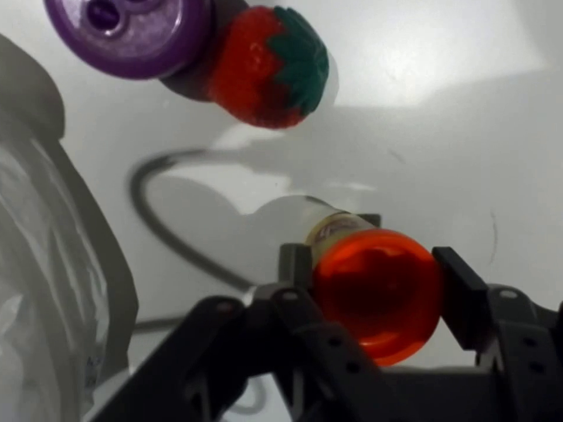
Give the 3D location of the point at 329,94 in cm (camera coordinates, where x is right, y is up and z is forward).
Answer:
(2.2, 5.2, 19.1)

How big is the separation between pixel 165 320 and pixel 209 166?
0.280 feet

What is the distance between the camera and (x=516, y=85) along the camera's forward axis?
19.5 cm

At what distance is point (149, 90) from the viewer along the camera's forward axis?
18.6 cm

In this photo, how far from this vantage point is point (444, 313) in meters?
0.151

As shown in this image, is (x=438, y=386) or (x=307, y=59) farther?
(x=307, y=59)

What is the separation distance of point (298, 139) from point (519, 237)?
0.421 ft

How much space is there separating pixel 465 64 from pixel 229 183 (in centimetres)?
12.0

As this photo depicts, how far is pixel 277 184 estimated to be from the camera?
204mm

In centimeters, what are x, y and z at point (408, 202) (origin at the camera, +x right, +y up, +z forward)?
(6.3, 0.4, 21.1)

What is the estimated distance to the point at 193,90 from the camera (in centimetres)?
18.2

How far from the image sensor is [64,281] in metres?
0.179

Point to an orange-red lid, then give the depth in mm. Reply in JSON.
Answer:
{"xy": [378, 299], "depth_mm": 153}

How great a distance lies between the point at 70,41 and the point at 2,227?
7.6 centimetres

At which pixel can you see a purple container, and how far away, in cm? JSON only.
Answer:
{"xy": [135, 37], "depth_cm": 12.4}

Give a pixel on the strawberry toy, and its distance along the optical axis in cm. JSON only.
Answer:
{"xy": [270, 67], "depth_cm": 14.2}

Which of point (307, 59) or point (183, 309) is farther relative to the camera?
point (183, 309)

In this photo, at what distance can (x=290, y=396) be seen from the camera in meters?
0.112

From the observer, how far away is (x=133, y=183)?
0.199 m
